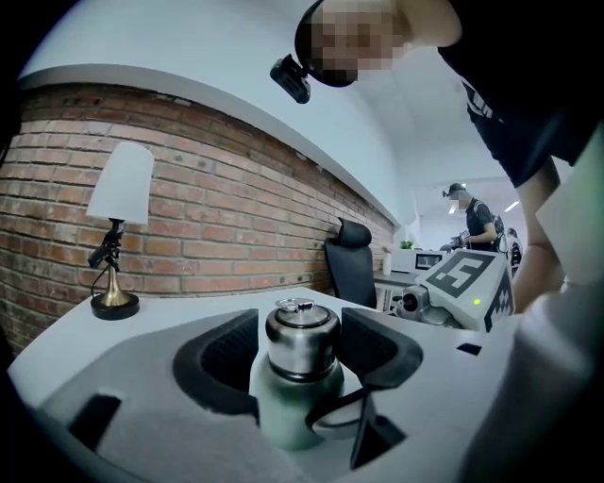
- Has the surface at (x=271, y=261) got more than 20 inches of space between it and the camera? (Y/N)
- Y
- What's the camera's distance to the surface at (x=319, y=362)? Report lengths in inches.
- 2.8 inches
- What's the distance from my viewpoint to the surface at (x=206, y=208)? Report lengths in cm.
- 42.9 centimetres
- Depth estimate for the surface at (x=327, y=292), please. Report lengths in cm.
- 88.7 centimetres
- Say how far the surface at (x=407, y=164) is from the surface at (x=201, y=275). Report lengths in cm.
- 310.6 centimetres
